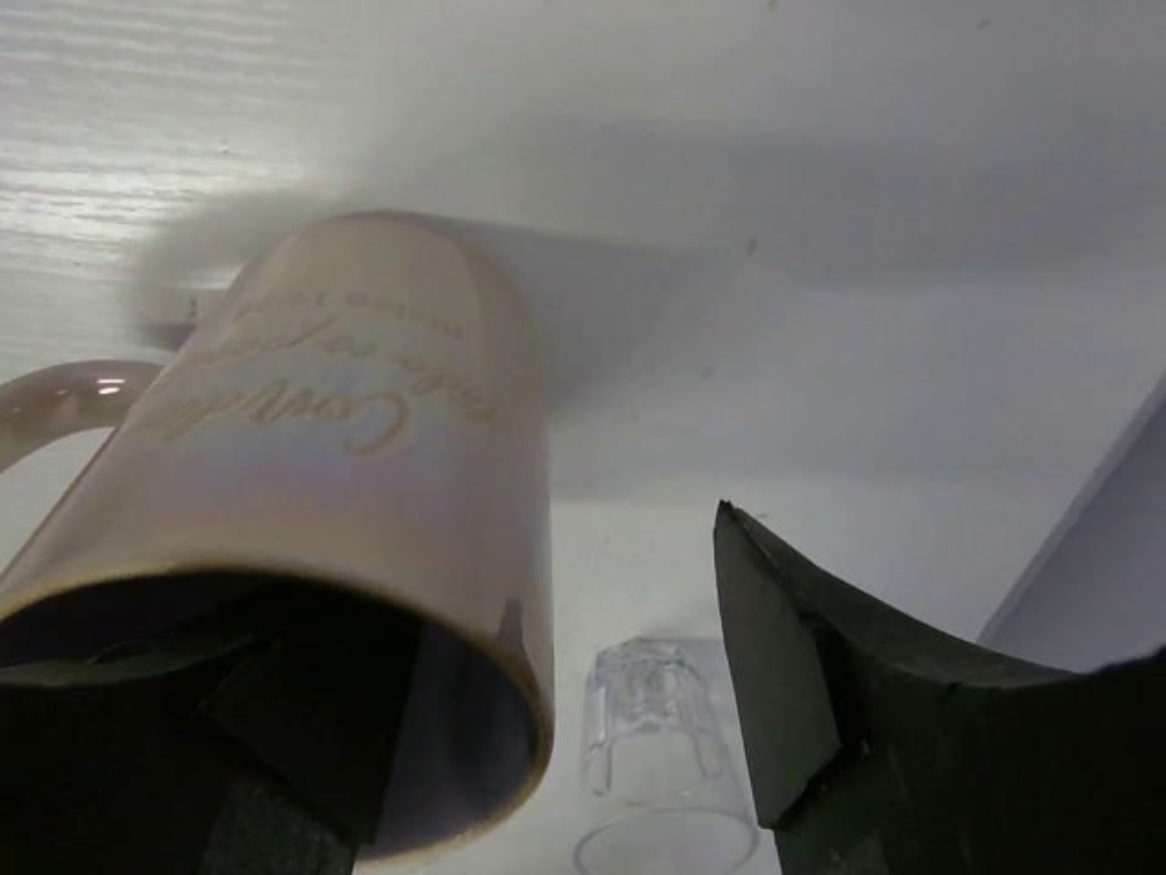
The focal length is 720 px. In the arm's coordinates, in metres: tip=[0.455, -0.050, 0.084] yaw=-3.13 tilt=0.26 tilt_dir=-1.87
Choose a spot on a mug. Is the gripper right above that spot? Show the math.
Mug: pixel (341, 432)
Spot straight below the gripper: (562, 364)
Gap right in the image ≈ -0.033 m
Gap up in the image ≈ 0.043 m, ignoring height (the point only appears below the landing spot because of the viewpoint)
Image right, in the arm's axes = (cos(yaw), sin(yaw)) = (cos(-3.13), sin(-3.13)) = (-1.000, -0.012)
Image up, in the arm's axes = (-sin(yaw), cos(yaw)) = (0.012, -1.000)
Move = gap right * image right + gap up * image up = -0.033 * (-1.000, -0.012) + 0.043 * (0.012, -1.000) = (0.034, -0.043) m
Target = tip + move = (0.455, -0.050) + (0.034, -0.043) = (0.489, -0.093) m
Distance to move = sqrt(0.034^2 + (-0.043)^2) = 0.055 m
Lined up (within 0.02 m)? 0.055 >= 0.02, so no
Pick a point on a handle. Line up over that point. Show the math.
Handle: pixel (55, 401)
Spot straight below the gripper: (562, 364)
Gap right in the image ≈ -0.116 m
Gap up in the image ≈ 0.016 m, ignoring height (the point only appears below the landing spot because of the viewpoint)
Image right, in the arm's axes = (cos(yaw), sin(yaw)) = (cos(-3.13), sin(-3.13)) = (-1.000, -0.012)
Image up, in the arm's axes = (-sin(yaw), cos(yaw)) = (0.012, -1.000)
Move = gap right * image right + gap up * image up = -0.116 * (-1.000, -0.012) + 0.016 * (0.012, -1.000) = (0.116, -0.015) m
Target = tip + move = (0.455, -0.050) + (0.116, -0.015) = (0.571, -0.065) m
Distance to move = sqrt(0.116^2 + (-0.015)^2) = 0.117 m
Lined up already (within 0.02 m)? 0.117 >= 0.02, so no
